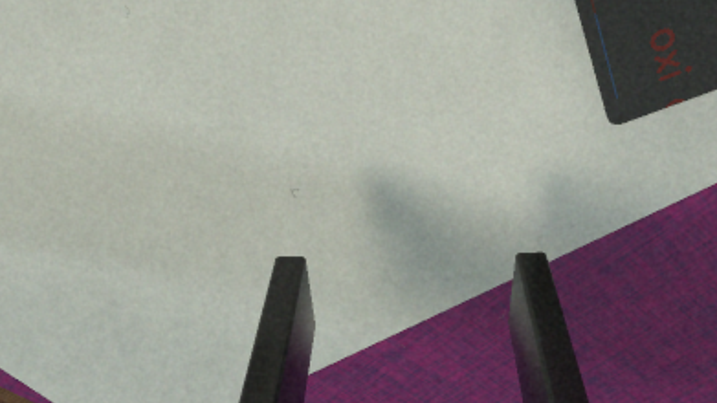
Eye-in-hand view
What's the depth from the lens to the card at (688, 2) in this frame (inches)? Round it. approx. 6 in
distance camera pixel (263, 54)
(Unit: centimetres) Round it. approx. 17 cm
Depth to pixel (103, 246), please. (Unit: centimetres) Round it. approx. 21 cm
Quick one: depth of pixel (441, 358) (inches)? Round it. approx. 9 in
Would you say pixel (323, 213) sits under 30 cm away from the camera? yep
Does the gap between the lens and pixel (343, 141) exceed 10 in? nope
